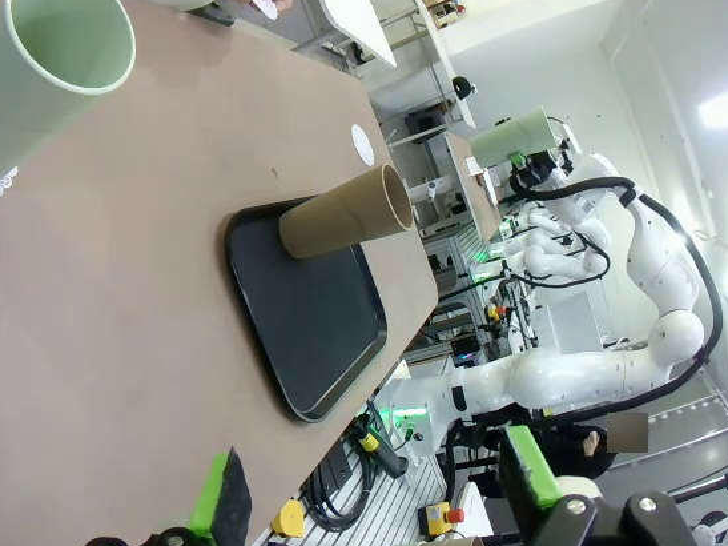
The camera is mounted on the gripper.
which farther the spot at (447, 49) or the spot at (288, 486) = spot at (447, 49)
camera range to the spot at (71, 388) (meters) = 0.29
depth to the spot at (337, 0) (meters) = 1.30
